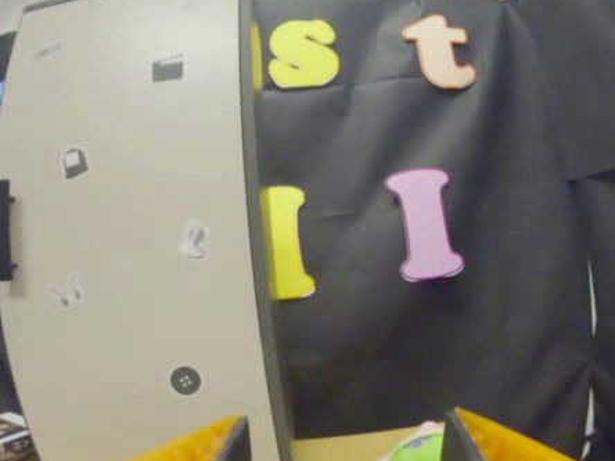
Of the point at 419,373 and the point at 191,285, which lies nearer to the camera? point at 191,285
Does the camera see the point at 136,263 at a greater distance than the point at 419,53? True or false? false
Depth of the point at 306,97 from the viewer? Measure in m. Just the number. 1.152
